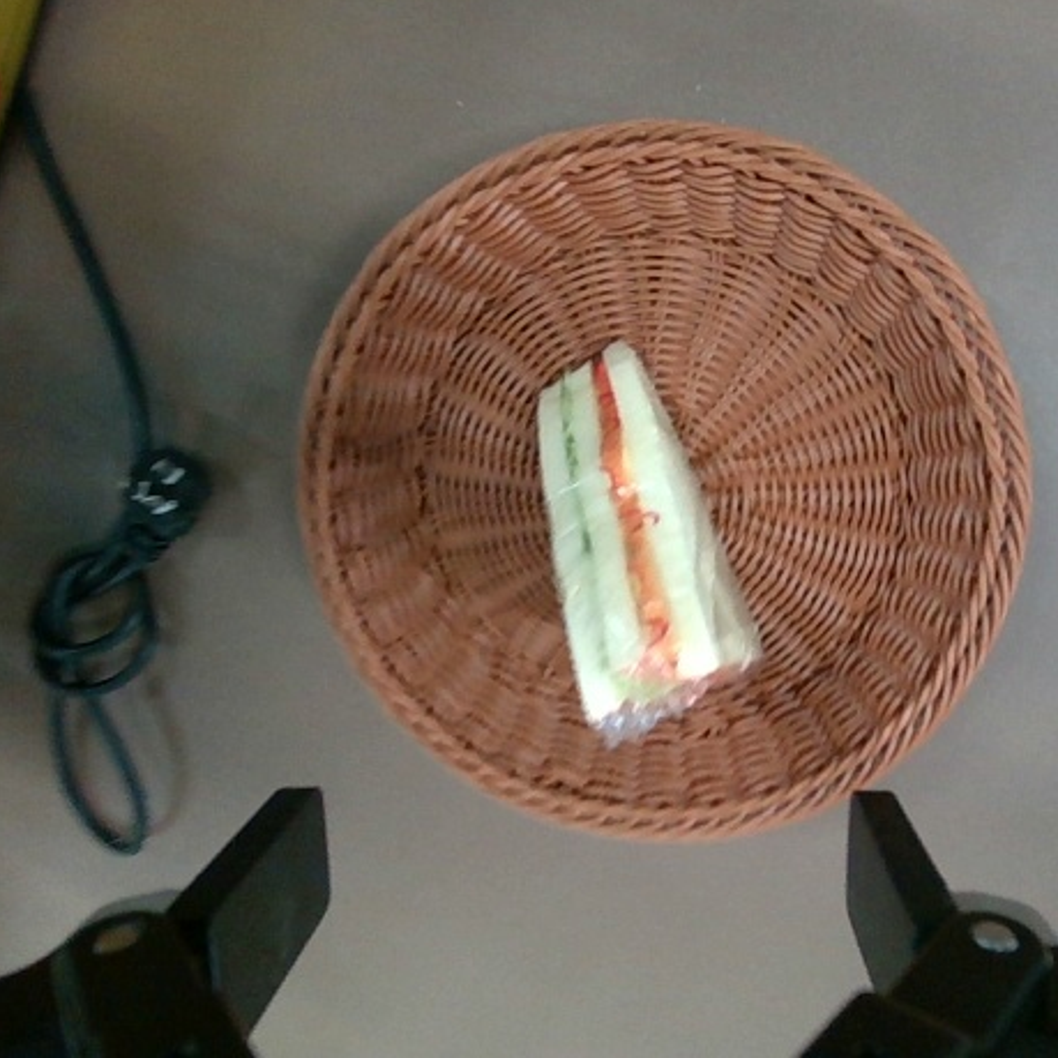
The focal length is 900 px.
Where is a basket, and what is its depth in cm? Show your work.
Location: (821, 353)
Endpoints: (300, 480), (1029, 480)
Span in the image = 1029 - 300 = 729 px
Physical span ≈ 29.0 cm
Depth = focal length · physical span / span in the image = 900 · 29.0 / 729 = 35.8 cm
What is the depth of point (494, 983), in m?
0.480
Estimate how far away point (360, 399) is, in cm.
37.2
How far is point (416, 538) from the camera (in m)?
0.410
